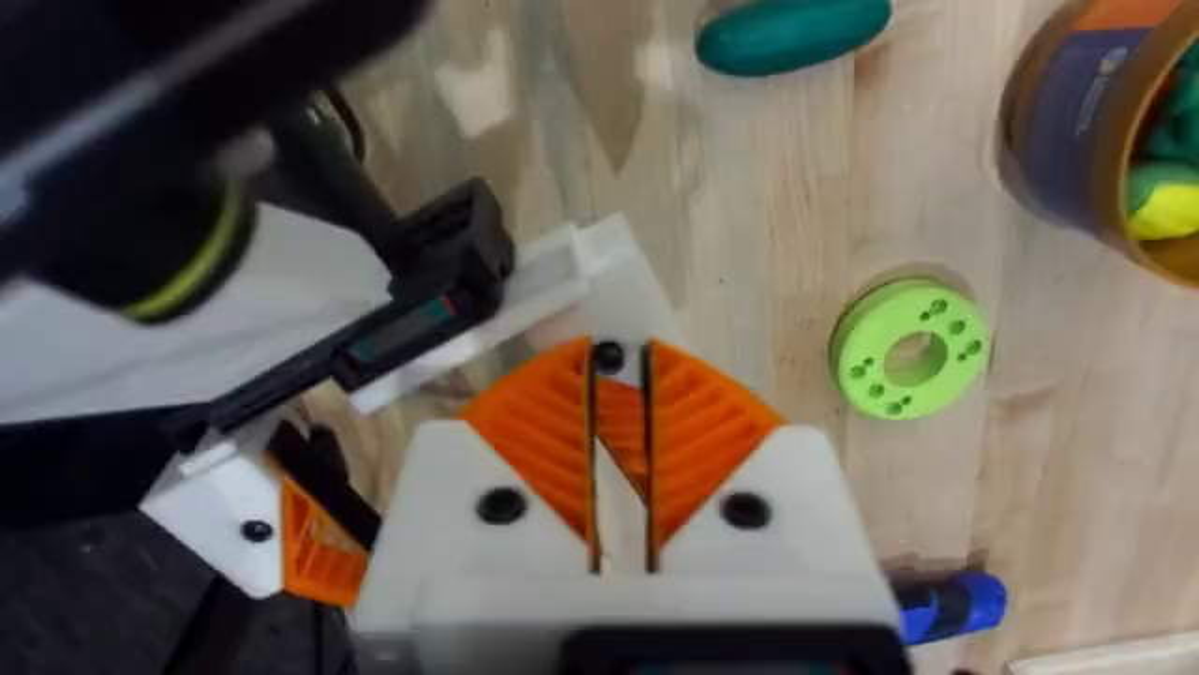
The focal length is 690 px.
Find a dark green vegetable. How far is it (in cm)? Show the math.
Pixel: (791, 32)
Opposite edges: (695, 38), (873, 38)
Size in pixels = 873 - 695 = 178 px
Actual size ≈ 8.0 cm
Depth = focal length · actual size / size in pixels = 690 · 8.0 / 178 = 31.0 cm
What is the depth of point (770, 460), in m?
0.150
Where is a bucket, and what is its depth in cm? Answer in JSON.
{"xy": [1096, 102], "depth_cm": 28.3}
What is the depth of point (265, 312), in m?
0.141
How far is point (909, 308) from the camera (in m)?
0.382
